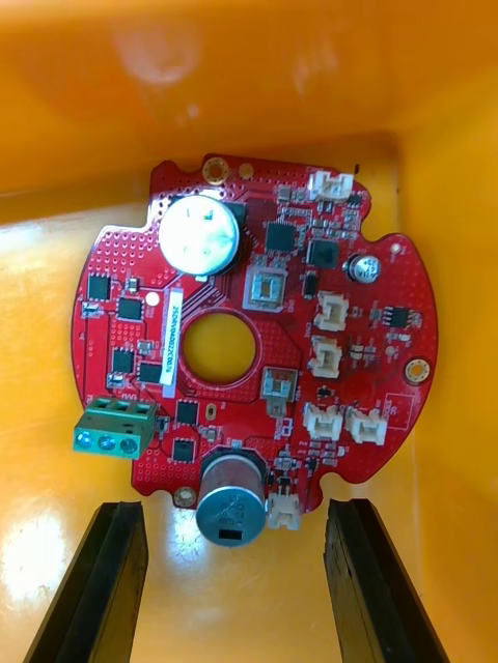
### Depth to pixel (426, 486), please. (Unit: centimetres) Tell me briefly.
Maybe 12.2 centimeters.

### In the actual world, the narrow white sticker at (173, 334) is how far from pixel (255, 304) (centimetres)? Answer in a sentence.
It's about 2.2 centimeters.

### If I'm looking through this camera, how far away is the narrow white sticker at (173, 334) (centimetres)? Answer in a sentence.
The camera is 10.1 centimeters from the narrow white sticker at (173, 334).

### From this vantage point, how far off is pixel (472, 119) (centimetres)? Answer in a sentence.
The camera is 8.1 centimeters from pixel (472, 119).

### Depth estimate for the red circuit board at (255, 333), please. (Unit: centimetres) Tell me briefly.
Approximately 10.1 centimeters.

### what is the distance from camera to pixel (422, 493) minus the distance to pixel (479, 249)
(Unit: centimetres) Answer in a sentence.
It's 3.8 centimeters deeper.

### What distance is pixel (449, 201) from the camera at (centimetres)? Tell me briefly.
Around 9.2 centimeters.

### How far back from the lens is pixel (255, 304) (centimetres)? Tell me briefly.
Around 9.9 centimeters.

